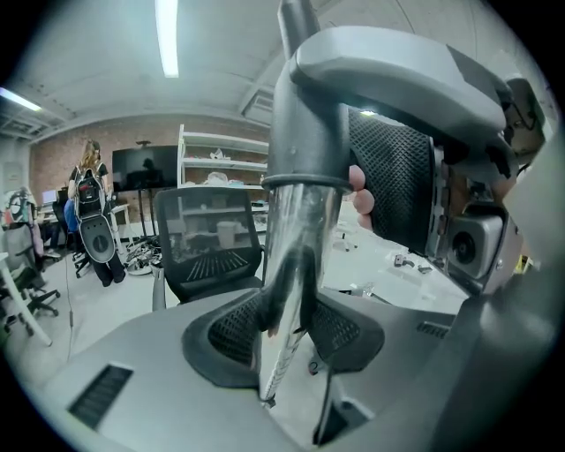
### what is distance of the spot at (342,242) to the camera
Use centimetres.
roughly 286 cm

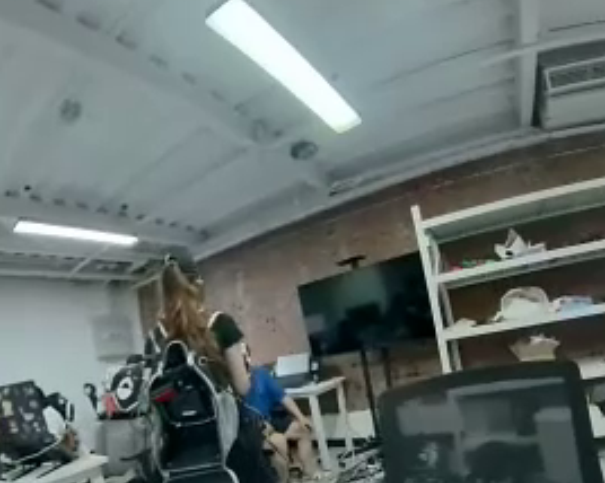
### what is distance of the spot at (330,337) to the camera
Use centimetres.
roughly 312 cm

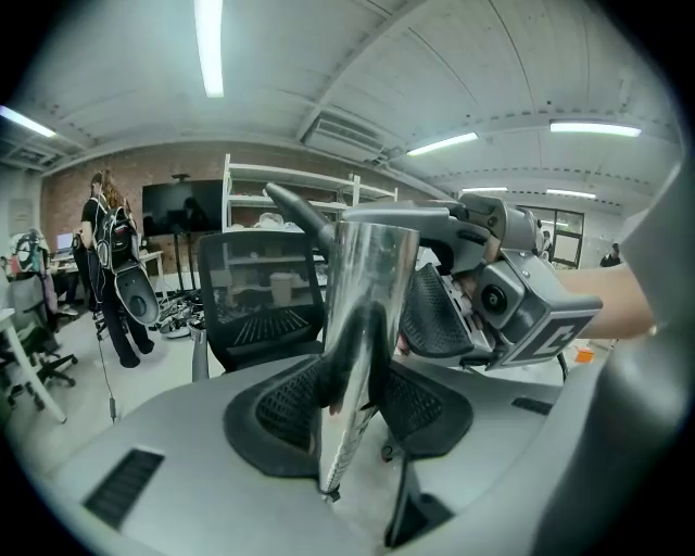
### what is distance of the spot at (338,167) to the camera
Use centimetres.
roughly 319 cm

